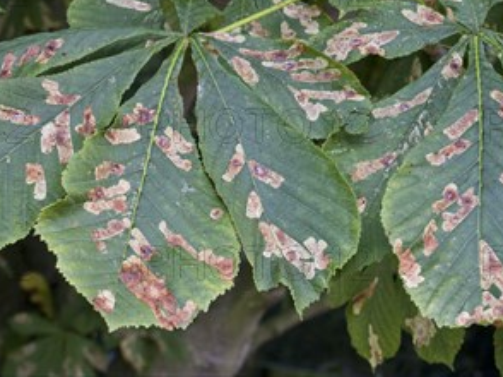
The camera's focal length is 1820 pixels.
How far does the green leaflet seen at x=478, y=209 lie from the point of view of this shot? 109.6 centimeters.
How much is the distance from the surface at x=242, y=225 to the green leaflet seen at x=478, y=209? About 14.2 centimeters, straight-line.
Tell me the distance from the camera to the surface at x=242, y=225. Around 109.9 centimeters.
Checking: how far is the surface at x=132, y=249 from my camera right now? Roughly 107.8 centimeters from the viewpoint.
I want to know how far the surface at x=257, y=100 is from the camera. Approximately 113.3 centimeters.
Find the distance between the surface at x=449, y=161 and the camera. Maybe 110.7 centimeters.
